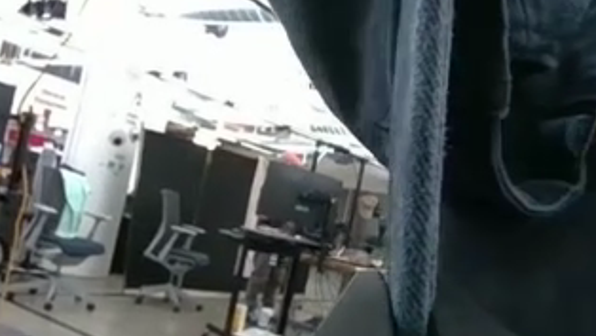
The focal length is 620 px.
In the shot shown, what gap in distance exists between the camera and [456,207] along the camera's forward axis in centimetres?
15.3

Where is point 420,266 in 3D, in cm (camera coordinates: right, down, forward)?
(1.8, 1.5, 9.0)

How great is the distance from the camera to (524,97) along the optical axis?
161 mm

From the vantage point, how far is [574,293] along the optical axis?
0.16 m

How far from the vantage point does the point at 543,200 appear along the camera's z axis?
0.16 meters

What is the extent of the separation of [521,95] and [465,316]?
94mm

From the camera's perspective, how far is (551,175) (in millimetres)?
159

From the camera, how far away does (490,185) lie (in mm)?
149

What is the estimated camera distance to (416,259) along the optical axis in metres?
0.09

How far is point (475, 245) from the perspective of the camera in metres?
0.15

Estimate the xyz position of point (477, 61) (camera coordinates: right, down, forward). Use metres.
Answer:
(0.040, -0.023, 0.133)

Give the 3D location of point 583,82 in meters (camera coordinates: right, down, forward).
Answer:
(0.076, -0.023, 0.158)

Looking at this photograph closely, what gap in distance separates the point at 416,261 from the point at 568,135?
0.09 metres

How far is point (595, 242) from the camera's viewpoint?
0.533 feet

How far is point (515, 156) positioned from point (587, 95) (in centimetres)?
2.4
